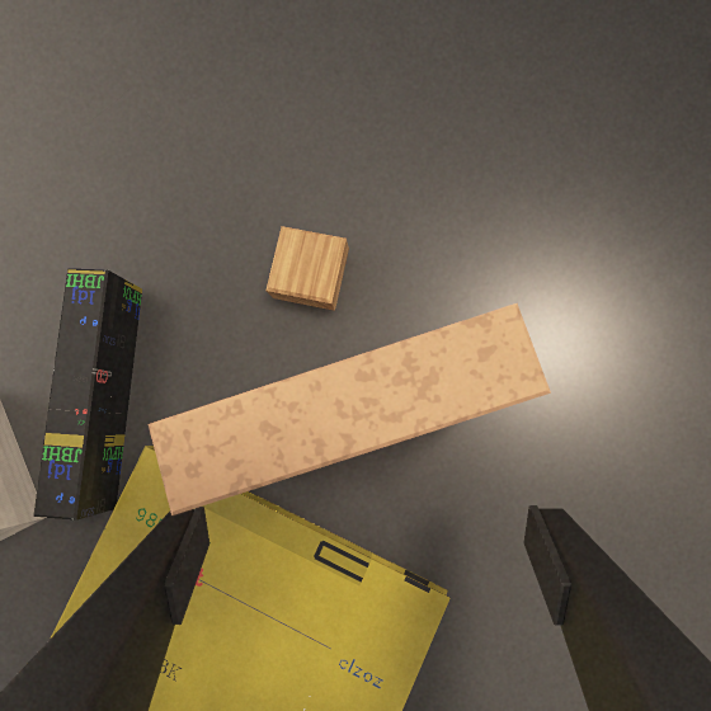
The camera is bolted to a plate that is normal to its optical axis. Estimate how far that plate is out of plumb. 81 degrees
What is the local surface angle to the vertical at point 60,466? 90 degrees
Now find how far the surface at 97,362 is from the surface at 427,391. 14.2 centimetres
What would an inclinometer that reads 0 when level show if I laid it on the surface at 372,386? 0 degrees
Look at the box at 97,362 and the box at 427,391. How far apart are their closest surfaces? 5.8 centimetres
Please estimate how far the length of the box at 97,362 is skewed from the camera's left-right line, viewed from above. 86 degrees
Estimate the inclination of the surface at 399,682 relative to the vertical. 90 degrees
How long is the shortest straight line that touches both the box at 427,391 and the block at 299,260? 3.7 centimetres
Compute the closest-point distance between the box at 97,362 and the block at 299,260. 5.7 centimetres
